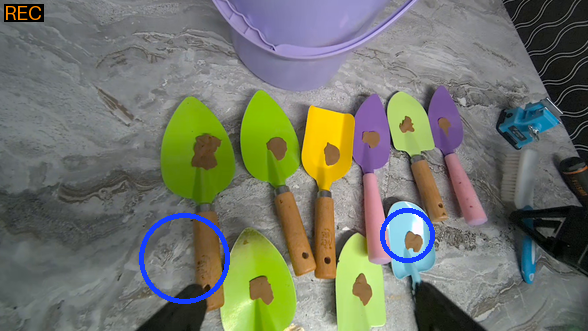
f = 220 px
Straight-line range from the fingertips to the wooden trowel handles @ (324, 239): 5.6 inches.
